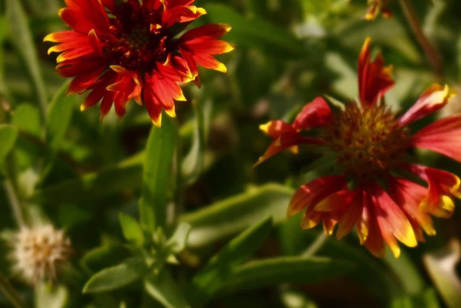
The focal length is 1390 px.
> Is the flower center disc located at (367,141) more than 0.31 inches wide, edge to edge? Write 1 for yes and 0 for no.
1
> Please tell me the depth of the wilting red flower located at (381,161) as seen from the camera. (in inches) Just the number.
13.6
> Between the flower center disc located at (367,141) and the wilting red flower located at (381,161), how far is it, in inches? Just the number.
0.3
